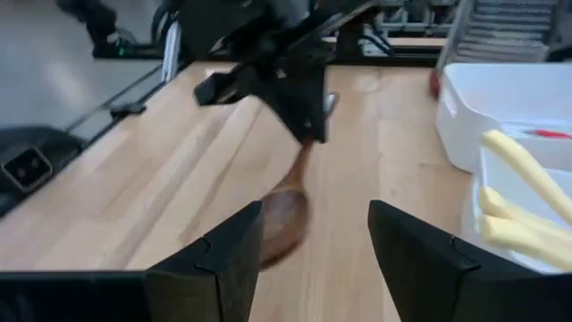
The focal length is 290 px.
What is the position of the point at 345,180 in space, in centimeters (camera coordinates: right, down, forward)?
(7.0, 2.0, 34.7)

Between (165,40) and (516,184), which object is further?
(165,40)

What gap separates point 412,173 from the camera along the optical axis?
1.144 feet

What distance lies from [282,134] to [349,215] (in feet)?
0.561

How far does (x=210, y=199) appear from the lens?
0.337 m

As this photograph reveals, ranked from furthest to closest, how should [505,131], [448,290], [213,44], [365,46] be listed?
[365,46] → [505,131] → [213,44] → [448,290]

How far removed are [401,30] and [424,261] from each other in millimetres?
2239

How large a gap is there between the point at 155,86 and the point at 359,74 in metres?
0.414

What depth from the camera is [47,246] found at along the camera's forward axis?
301mm

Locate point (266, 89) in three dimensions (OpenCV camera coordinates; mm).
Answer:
(-17, -63, 249)

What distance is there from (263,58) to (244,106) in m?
0.272

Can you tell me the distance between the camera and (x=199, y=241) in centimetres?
7.2

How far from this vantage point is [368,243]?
0.916ft

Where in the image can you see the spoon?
(285, 215)

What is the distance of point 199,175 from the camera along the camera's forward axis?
372 mm

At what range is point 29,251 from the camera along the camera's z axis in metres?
0.297

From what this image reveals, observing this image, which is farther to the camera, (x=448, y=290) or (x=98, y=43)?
(x=98, y=43)

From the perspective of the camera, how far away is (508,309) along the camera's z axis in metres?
0.047
